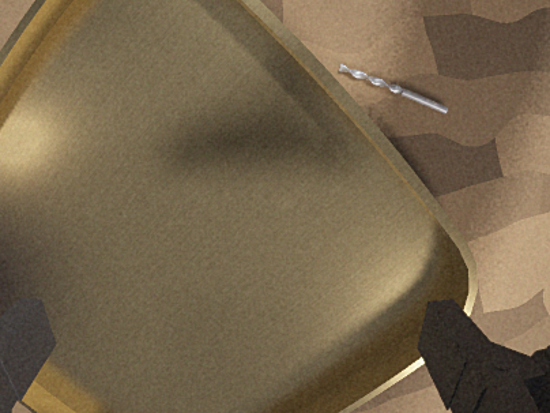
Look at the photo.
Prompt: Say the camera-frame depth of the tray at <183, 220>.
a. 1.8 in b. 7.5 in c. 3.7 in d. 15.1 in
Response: b

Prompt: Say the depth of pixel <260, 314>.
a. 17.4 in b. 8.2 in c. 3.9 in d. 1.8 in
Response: b

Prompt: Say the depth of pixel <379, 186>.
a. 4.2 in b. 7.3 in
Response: b

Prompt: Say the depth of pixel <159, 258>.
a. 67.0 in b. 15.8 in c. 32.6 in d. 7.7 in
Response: d

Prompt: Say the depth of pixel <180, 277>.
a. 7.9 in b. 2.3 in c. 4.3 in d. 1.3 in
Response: a

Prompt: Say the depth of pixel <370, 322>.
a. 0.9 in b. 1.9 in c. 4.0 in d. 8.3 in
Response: d

